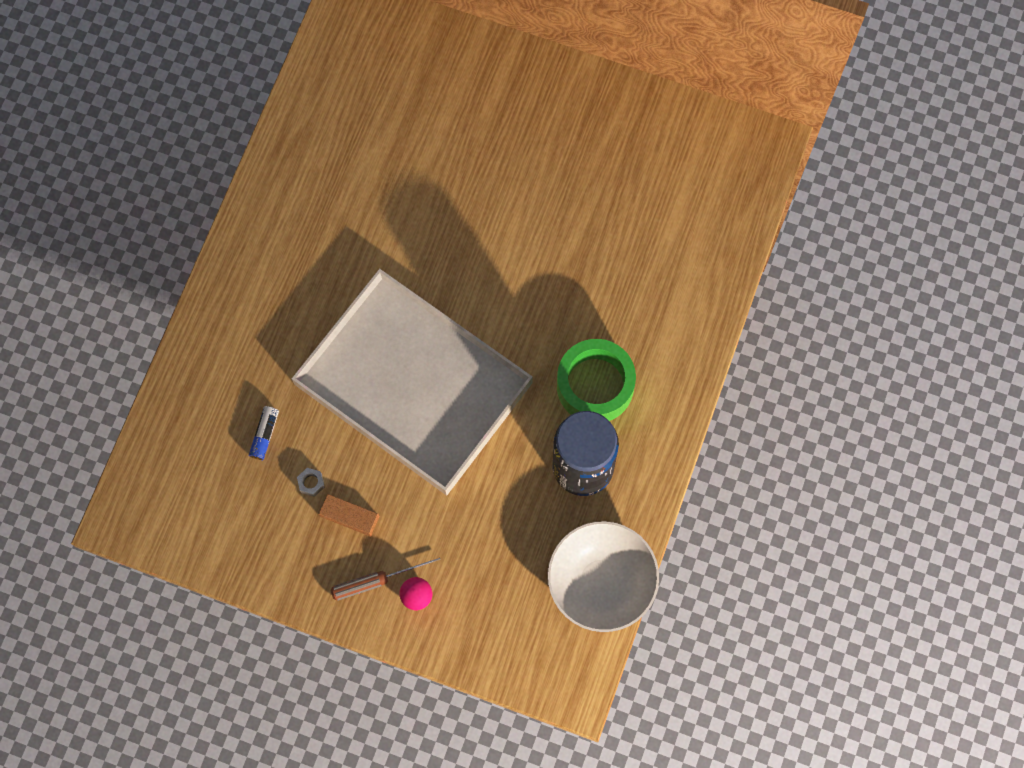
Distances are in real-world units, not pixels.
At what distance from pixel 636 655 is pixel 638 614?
649 millimetres

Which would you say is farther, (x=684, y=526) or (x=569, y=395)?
(x=684, y=526)

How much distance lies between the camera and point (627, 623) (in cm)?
217.9

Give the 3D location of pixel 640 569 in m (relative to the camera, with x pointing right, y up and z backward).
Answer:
(0.167, -0.242, -2.224)

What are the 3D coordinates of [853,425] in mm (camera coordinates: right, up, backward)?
(583, -71, -2916)

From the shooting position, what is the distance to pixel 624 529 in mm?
2210

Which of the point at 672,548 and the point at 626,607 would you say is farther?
the point at 672,548

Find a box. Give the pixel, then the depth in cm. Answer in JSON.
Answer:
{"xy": [349, 515], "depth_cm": 224.3}

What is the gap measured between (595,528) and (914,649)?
85.1 cm

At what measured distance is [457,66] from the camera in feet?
7.994

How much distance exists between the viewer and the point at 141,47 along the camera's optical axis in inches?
122.87

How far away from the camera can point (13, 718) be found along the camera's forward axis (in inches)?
110.26

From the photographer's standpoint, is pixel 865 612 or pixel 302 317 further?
pixel 865 612

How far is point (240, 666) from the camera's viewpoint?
110.98 inches

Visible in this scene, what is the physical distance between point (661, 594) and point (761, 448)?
30.5 cm

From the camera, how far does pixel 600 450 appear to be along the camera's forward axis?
6.977 feet

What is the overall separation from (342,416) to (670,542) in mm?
801

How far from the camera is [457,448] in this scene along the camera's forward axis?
7.494 feet
